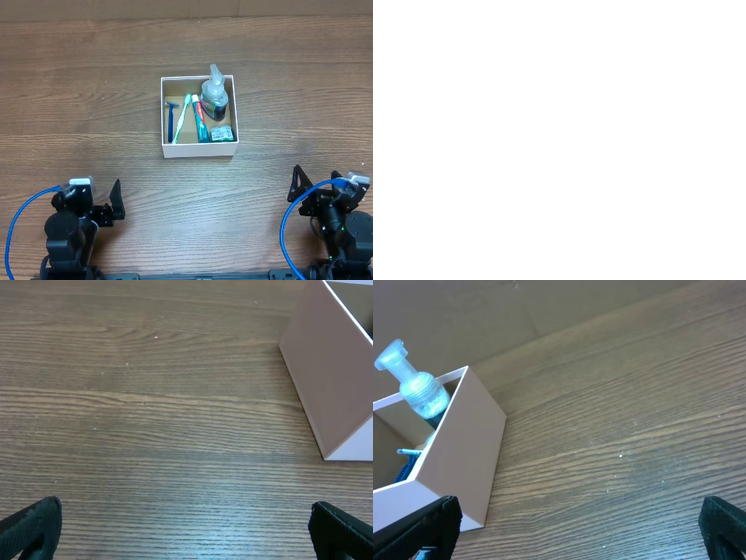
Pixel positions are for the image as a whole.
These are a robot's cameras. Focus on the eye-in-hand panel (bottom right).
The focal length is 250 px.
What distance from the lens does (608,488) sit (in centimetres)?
25.6

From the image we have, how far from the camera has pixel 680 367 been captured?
1.115 ft

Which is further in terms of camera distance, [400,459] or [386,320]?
[386,320]

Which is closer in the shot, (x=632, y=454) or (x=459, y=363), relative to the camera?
(x=632, y=454)

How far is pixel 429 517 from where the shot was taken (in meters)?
0.081

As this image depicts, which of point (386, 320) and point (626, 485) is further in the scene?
point (386, 320)

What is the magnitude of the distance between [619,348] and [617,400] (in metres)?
0.138

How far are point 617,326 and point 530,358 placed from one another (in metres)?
0.192

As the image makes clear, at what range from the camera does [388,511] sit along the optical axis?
0.813 feet

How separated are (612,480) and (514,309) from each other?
0.441 m

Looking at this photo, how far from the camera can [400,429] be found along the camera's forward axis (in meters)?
0.436

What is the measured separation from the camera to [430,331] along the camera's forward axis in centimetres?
58.5

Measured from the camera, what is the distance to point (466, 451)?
295 mm

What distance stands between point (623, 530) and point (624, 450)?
0.090 m

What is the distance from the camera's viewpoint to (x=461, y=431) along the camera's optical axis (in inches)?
11.67

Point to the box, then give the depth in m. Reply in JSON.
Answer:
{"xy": [458, 451], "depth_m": 0.281}

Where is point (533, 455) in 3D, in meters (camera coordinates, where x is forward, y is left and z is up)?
(0.334, 0.033, -0.046)

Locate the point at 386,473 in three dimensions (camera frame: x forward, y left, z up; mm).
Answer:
(401, 263, -81)
